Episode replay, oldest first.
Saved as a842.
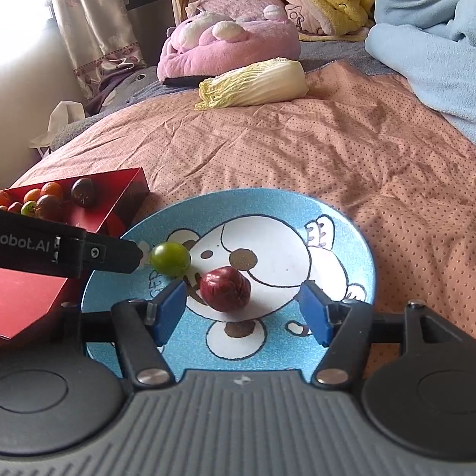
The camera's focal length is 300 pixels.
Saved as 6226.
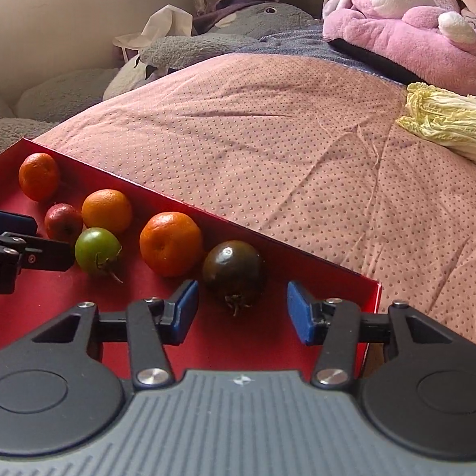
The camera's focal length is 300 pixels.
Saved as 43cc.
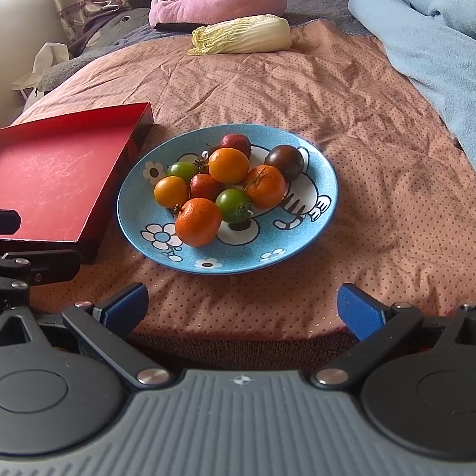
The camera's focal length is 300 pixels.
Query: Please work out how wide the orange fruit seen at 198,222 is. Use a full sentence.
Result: The breadth of the orange fruit seen at 198,222 is about 3 cm.
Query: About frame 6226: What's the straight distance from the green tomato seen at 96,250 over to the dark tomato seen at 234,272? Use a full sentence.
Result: The straight-line distance between the green tomato seen at 96,250 and the dark tomato seen at 234,272 is 8 cm.
